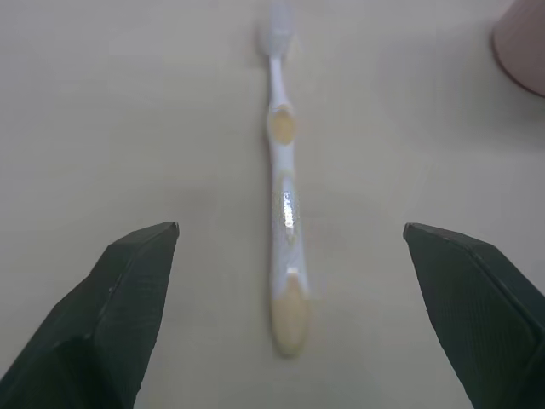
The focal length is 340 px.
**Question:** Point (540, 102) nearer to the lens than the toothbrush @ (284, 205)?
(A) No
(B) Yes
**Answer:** A

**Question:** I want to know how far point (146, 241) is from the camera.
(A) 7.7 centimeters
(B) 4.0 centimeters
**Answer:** A

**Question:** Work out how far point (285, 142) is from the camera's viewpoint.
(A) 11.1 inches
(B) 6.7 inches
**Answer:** B

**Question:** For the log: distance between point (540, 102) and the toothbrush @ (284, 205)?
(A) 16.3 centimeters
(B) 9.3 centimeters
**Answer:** A

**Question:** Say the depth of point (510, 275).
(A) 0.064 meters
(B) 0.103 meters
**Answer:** A

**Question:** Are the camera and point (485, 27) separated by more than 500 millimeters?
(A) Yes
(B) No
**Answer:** B

